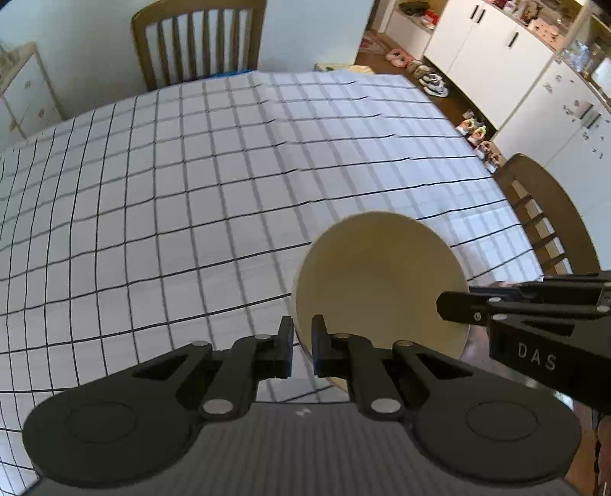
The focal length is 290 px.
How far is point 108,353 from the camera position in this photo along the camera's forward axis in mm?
215

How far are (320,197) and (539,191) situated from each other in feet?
1.726

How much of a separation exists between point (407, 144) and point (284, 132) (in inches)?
7.39

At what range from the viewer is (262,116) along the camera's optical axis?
36.8cm

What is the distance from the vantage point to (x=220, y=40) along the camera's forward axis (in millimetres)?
787

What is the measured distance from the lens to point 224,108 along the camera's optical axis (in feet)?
1.197

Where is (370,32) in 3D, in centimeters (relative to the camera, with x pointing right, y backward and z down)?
(71.1, -223.9, -231.5)

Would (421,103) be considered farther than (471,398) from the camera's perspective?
Yes

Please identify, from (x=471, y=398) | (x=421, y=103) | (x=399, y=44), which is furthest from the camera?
(x=399, y=44)

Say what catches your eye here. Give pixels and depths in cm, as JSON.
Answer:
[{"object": "checked tablecloth", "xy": [191, 191], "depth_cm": 30.0}, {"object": "cream bowl", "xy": [378, 282], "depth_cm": 18.1}]

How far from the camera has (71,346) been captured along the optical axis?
0.207 meters

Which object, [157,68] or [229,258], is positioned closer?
[229,258]

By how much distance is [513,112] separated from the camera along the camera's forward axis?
4.469 feet

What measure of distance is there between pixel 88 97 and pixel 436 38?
2.454m

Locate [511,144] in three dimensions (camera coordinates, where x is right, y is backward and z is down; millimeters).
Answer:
(1460, -1492, -771)

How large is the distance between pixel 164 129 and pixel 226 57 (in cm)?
78.6

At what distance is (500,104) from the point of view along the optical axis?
1434mm

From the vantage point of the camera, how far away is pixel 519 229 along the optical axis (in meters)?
0.368
